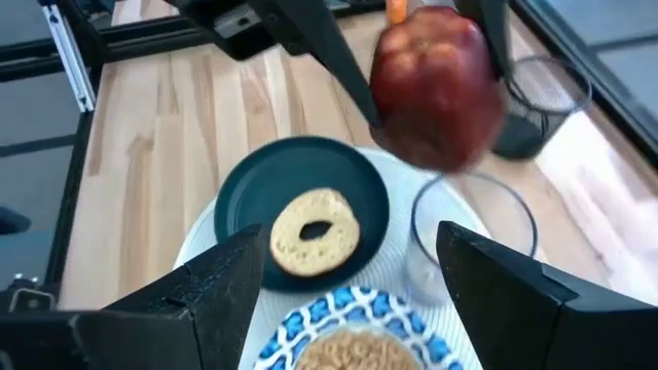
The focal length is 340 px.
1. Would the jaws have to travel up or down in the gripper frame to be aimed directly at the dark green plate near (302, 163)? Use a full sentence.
For pointing at the dark green plate near (302, 163), the required vertical shift in the gripper's own frame is down.
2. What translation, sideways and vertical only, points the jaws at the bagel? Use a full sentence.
You point straight at the bagel after moving 3.7 centimetres to the left and 13.8 centimetres down.
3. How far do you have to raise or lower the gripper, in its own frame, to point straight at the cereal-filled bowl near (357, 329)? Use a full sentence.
Measured in the wrist cam image, the cereal-filled bowl near (357, 329)'s vertical distance from the end effector's aim line is 19.3 centimetres down.
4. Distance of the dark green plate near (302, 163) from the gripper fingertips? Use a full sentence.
Distance from the claw tips to the dark green plate is estimated at 32.2 centimetres.
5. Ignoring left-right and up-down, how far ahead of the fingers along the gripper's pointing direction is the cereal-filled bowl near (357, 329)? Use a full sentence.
In the gripper's forward direction, the gap from the tips to the cereal-filled bowl near (357, 329) measures 16.4 centimetres.
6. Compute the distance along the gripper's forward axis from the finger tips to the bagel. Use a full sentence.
Looking down the gripper's axis, the fingertips are behind the bagel by 20.9 centimetres.
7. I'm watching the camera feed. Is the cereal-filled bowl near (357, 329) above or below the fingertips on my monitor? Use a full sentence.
The cereal-filled bowl near (357, 329) appears below the fingertips in the picture.
